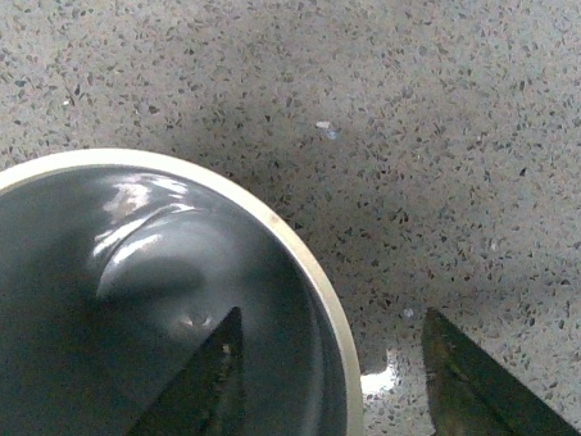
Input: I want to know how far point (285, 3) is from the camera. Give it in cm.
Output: 17.9 cm
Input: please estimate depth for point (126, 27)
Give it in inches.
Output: 6.9 in
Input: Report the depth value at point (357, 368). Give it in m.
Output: 0.080 m
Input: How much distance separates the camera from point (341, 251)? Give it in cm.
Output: 17.5 cm
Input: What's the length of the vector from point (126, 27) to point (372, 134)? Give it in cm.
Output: 9.4 cm
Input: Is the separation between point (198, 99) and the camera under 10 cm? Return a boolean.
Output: false
